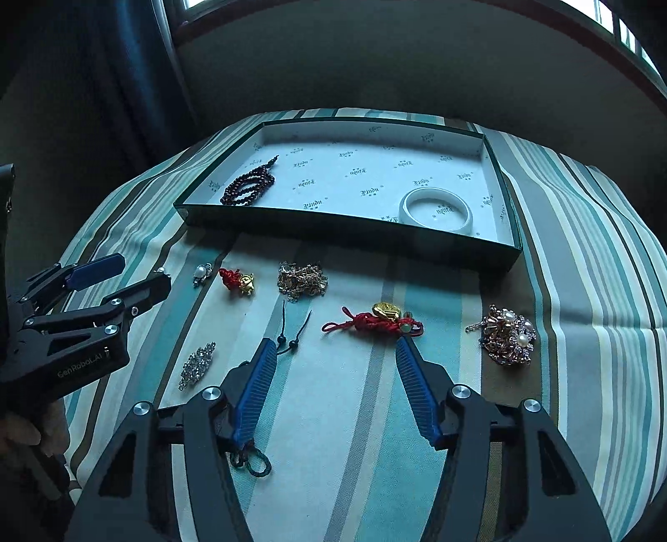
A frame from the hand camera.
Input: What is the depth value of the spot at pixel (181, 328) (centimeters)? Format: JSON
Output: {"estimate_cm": 17.8}
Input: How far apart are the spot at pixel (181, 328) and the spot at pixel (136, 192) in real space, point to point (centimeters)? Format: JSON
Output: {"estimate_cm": 36.4}
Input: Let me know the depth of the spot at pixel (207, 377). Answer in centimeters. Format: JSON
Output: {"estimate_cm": 15.4}
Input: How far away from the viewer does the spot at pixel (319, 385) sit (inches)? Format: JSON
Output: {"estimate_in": 5.8}
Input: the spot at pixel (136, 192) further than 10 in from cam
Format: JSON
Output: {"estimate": true}
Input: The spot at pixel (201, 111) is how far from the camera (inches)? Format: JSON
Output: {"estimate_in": 28.2}
